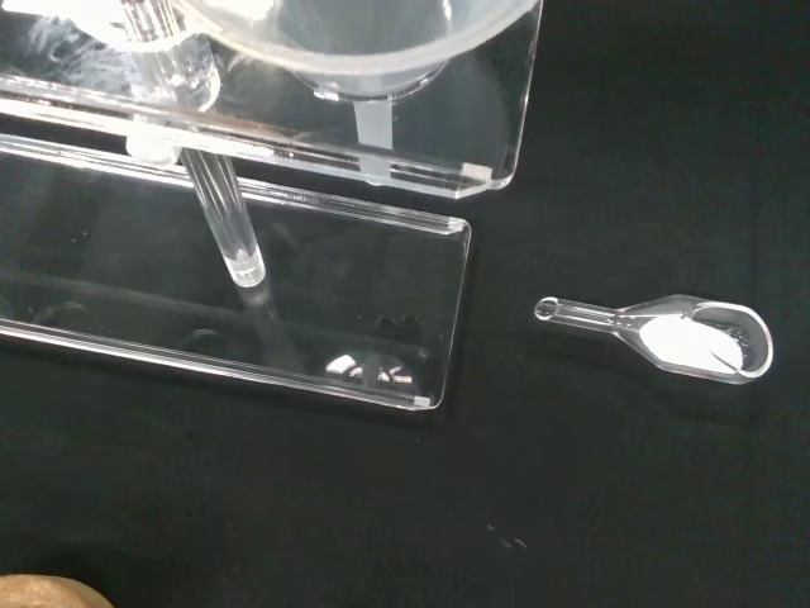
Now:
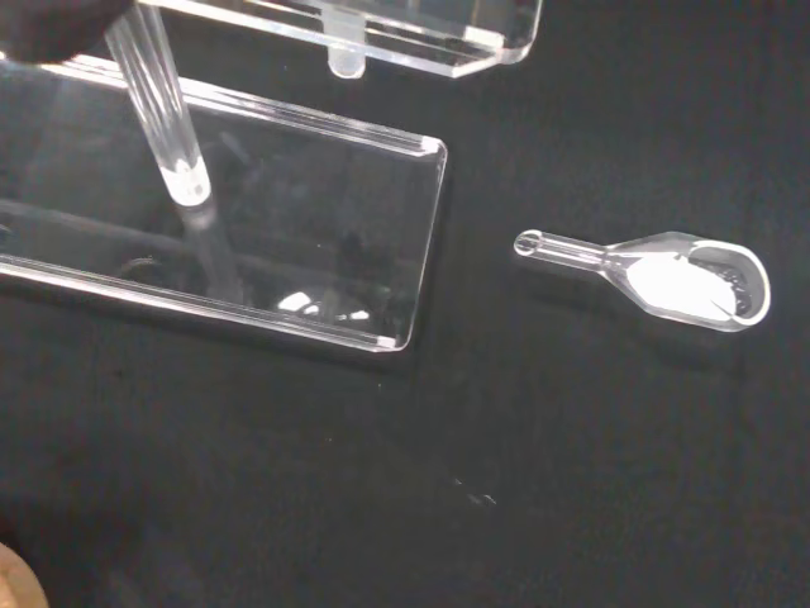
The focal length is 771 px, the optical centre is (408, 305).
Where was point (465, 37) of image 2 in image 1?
[462, 171]
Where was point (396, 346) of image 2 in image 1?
[431, 404]
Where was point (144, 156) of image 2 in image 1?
[207, 241]
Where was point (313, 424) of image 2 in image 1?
[358, 477]
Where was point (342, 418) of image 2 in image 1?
[384, 471]
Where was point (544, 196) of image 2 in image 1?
[561, 265]
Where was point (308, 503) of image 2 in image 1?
[355, 548]
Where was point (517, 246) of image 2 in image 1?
[536, 311]
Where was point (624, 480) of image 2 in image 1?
[644, 524]
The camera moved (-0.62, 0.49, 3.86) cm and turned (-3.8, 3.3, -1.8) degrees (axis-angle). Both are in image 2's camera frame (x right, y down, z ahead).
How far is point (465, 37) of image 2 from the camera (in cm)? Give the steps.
Match in image 1: (462, 171)
Lens distortion: small
With the camera's turn undone = (462, 171) rotated by (3.8, -3.3, 1.8) degrees = (423, 119)
Shift in y = 119 − 37 = 82 px
Pixels from centre = 119 − 305 = -186 px
Depth = (focal length × move down − pixels from centre × move ahead) / shift = (771 × 0.49 − (-186) × 3.86) / 82 = (377.79 − (-717.96)) / 82 = 1095.75 / 82 = 13.4 cm
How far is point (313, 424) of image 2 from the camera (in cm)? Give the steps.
Match in image 1: (358, 477)
Lens distortion: small
With the camera's turn undone = (358, 477) rotated by (3.8, -3.3, 1.8) degrees = (310, 422)
Shift in x = 310 − 313 = -3 px, too small to triangulate
Depth by eye ≈ 29.7 cm
